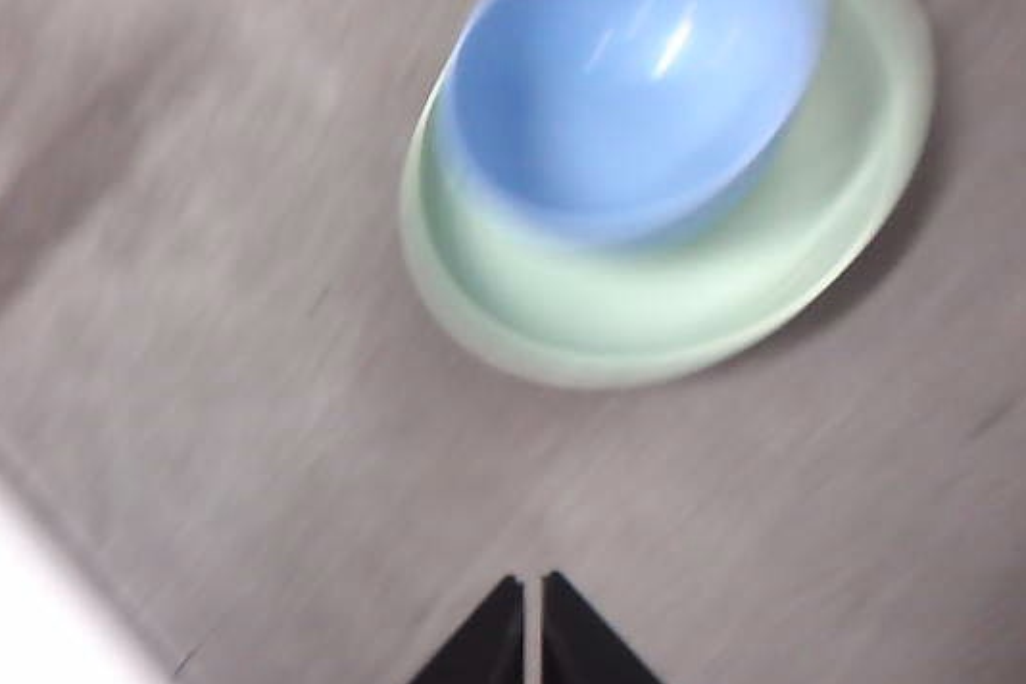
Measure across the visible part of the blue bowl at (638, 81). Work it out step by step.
Physical size: about 13.4 cm
Edge pixels: (442, 92), (804, 92)
Size in the image = 804 - 442 = 362 px
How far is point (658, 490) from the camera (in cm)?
31.7
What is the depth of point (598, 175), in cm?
35.8
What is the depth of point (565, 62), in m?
0.367
